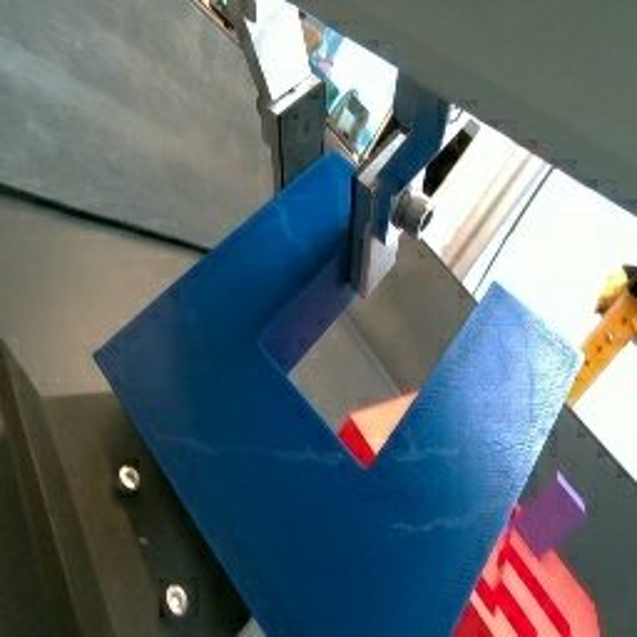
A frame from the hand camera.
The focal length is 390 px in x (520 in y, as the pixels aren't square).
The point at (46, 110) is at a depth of 29.0 cm.
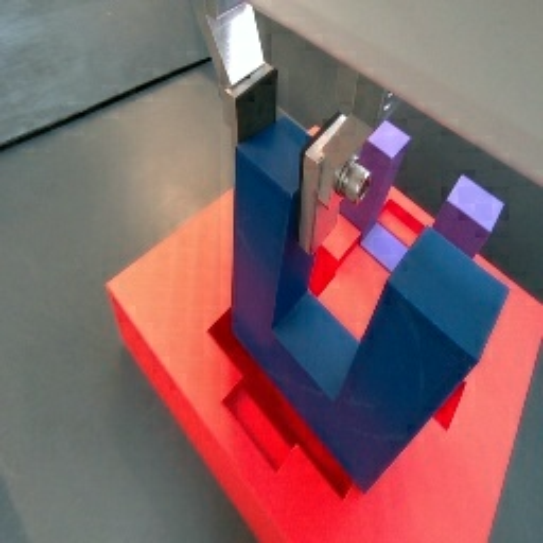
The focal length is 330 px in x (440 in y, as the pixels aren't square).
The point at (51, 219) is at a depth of 29.7 cm.
